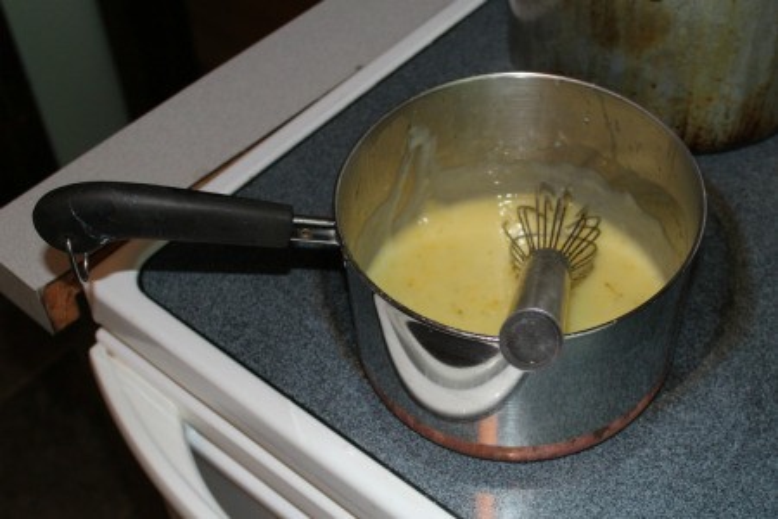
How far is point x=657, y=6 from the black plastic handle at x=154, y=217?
289 millimetres
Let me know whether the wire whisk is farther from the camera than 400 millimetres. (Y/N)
Y
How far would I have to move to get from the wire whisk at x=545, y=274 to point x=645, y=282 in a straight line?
98 millimetres
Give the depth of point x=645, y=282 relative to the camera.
843 millimetres
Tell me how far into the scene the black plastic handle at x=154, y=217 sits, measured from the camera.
769 millimetres
